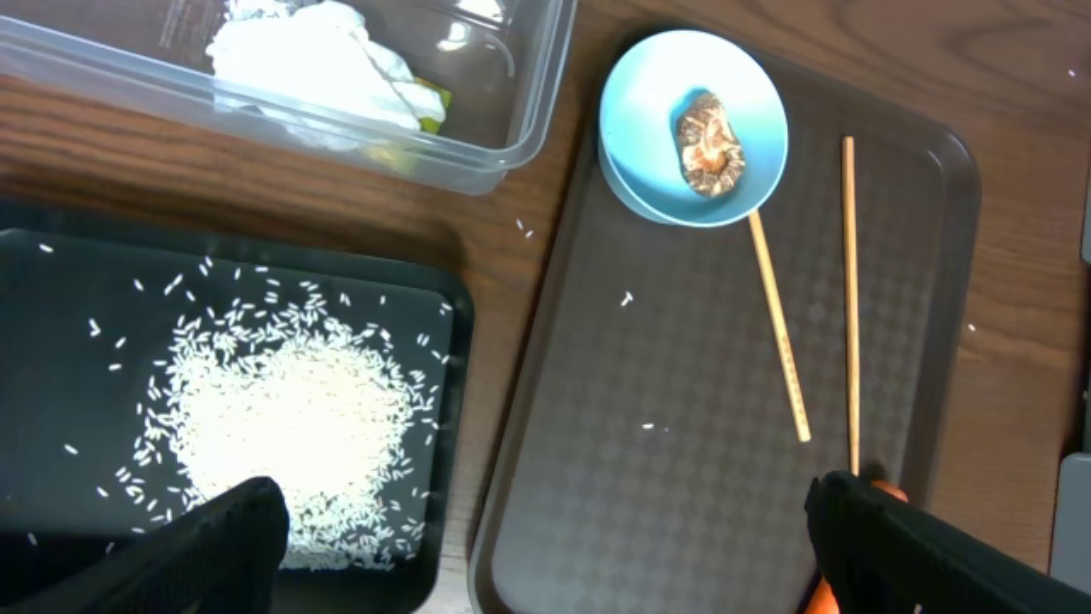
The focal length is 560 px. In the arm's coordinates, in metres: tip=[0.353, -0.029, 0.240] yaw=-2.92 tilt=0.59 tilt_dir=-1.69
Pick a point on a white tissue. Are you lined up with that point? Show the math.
White tissue: at (304, 57)
Spot straight below the gripper: (457, 400)
Gap right in the picture ≈ -0.086 m
Gap up in the picture ≈ 0.178 m
Picture right, in the arm's axes = (cos(yaw), sin(yaw)) = (cos(-2.92), sin(-2.92)) = (-0.976, -0.220)
Picture up, in the arm's axes = (-sin(yaw), cos(yaw)) = (0.220, -0.976)
Move = gap right × picture right + gap up × picture up = -0.086 × (-0.976, -0.220) + 0.178 × (0.220, -0.976) = (0.123, -0.155) m
New position = tip + move = (0.353, -0.029) + (0.123, -0.155) = (0.476, -0.184) m
Length of the move = √(0.123² + (-0.155)²) = 0.198 m
Lined up (within 0.02 m)? 0.198 ≥ 0.02, so no
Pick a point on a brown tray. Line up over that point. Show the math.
Brown tray: at (645, 521)
Spot straight below the gripper: (457, 400)
Gap right in the picture ≈ 0.120 m
Gap up in the picture ≈ -0.076 m
Picture right, in the arm's axes = (cos(yaw), sin(yaw)) = (cos(-2.92), sin(-2.92)) = (-0.976, -0.220)
Picture up, in the arm's axes = (-sin(yaw), cos(yaw)) = (0.220, -0.976)
Move = gap right × picture right + gap up × picture up = 0.120 × (-0.976, -0.220) + (-0.076) × (0.220, -0.976) = (-0.134, 0.048) m
New position = tip + move = (0.353, -0.029) + (-0.134, 0.048) = (0.219, 0.019) m
Length of the move = √((-0.134)² + 0.048²) = 0.142 m
Already lined up (within 0.02 m)? 0.142 ≥ 0.02, so no
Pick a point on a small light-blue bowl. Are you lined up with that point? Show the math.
Small light-blue bowl: at (684, 62)
Spot straight below the gripper: (457, 400)
Gap right in the picture ≈ 0.140 m
Gap up in the picture ≈ 0.220 m
Picture right, in the arm's axes = (cos(yaw), sin(yaw)) = (cos(-2.92), sin(-2.92)) = (-0.976, -0.220)
Picture up, in the arm's axes = (-sin(yaw), cos(yaw)) = (0.220, -0.976)
Move = gap right × picture right + gap up × picture up = 0.140 × (-0.976, -0.220) + 0.220 × (0.220, -0.976) = (-0.088, -0.246) m
New position = tip + move = (0.353, -0.029) + (-0.088, -0.246) = (0.265, -0.275) m
Length of the move = √((-0.088)² + (-0.246)²) = 0.261 m
Lined up (within 0.02 m)? 0.261 ≥ 0.02, so no
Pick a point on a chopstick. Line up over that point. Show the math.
Chopstick: at (790, 367)
Spot straight below the gripper: (457, 400)
Gap right in the picture ≈ 0.225 m
Gap up in the picture ≈ 0.021 m
Picture right, in the arm's axes = (cos(yaw), sin(yaw)) = (cos(-2.92), sin(-2.92)) = (-0.976, -0.220)
Picture up, in the arm's axes = (-sin(yaw), cos(yaw)) = (0.220, -0.976)
Move = gap right × picture right + gap up × picture up = 0.225 × (-0.976, -0.220) + 0.021 × (0.220, -0.976) = (-0.215, -0.070) m
New position = tip + move = (0.353, -0.029) + (-0.215, -0.070) = (0.138, -0.099) m
Length of the move = √((-0.215)² + (-0.070)²) = 0.226 m
Already lined up (within 0.02 m)? 0.226 ≥ 0.02, so no
